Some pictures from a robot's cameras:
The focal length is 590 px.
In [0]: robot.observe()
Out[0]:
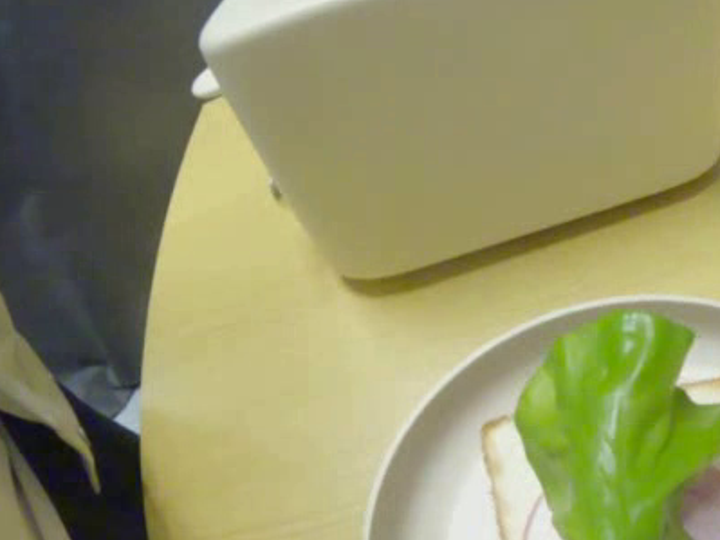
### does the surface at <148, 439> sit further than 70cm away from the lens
no

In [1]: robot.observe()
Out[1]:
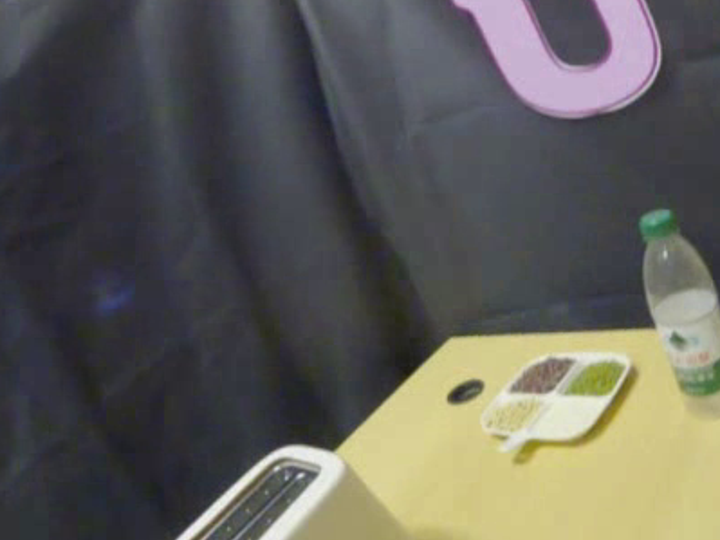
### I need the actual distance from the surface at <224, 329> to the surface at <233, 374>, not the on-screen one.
8.7cm

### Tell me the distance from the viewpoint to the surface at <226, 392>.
99.9cm

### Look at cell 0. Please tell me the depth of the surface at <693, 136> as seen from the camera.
23.0cm

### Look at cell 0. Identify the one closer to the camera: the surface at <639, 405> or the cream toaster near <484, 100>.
the surface at <639, 405>

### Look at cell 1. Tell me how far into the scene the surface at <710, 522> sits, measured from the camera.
35.6cm

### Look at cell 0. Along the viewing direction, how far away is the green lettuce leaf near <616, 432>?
12.1cm

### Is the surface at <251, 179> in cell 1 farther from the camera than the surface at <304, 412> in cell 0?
yes

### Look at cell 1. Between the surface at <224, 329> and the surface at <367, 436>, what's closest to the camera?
the surface at <367, 436>

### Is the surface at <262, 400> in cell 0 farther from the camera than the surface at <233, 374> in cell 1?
no

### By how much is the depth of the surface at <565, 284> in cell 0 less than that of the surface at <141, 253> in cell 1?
69.9cm

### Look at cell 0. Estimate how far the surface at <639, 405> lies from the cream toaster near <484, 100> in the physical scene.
13.7cm

